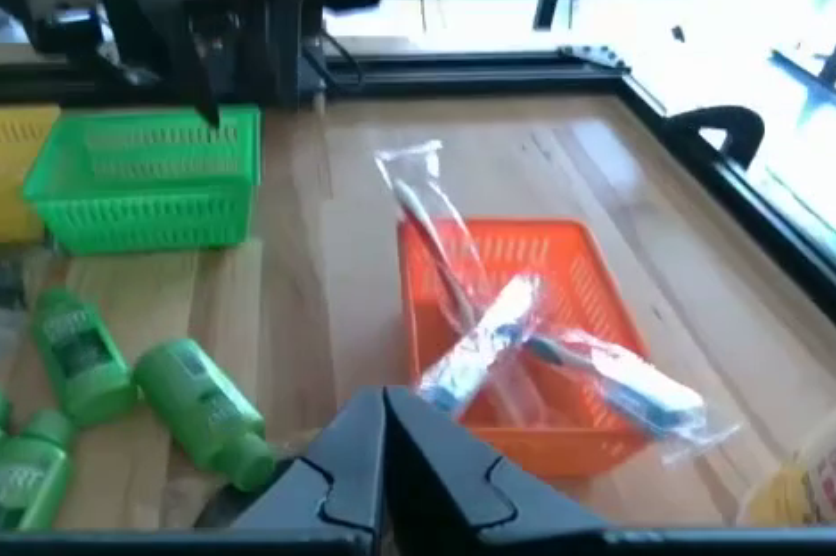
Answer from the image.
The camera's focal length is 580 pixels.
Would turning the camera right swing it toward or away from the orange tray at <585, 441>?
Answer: toward
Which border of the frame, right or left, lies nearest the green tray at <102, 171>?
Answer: left
